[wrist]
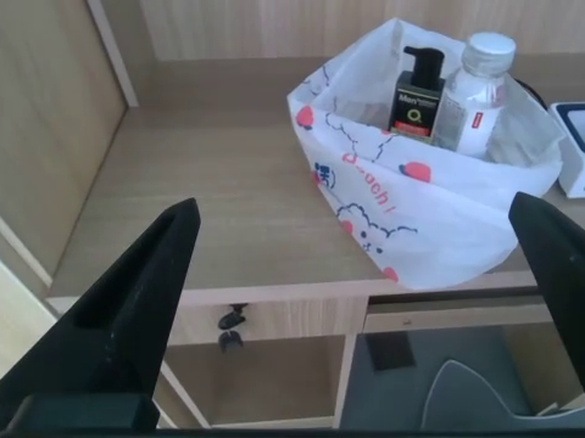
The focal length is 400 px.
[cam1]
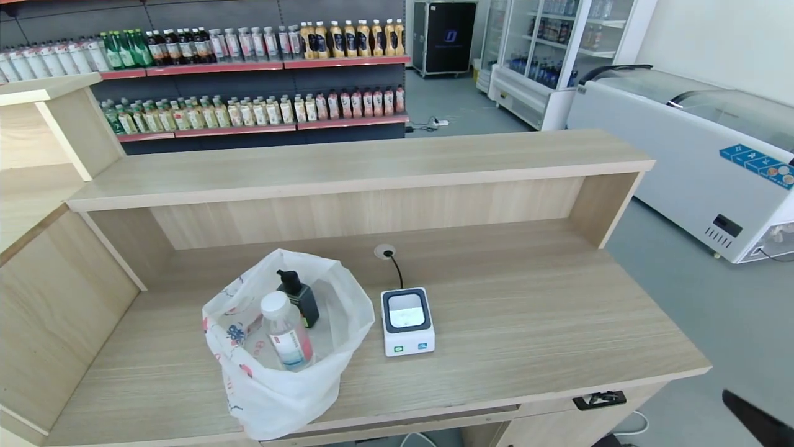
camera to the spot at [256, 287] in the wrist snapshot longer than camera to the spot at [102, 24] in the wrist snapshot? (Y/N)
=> N
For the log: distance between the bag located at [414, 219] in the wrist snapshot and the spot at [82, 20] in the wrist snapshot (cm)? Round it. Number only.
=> 43
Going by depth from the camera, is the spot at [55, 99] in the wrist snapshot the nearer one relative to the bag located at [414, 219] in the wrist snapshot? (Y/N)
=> N
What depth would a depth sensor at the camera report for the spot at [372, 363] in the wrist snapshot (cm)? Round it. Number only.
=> 97
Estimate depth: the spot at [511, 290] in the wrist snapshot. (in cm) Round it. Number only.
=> 45
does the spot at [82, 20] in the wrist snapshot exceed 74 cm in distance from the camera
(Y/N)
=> N
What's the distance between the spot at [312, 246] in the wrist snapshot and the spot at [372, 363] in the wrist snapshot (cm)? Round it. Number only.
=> 67
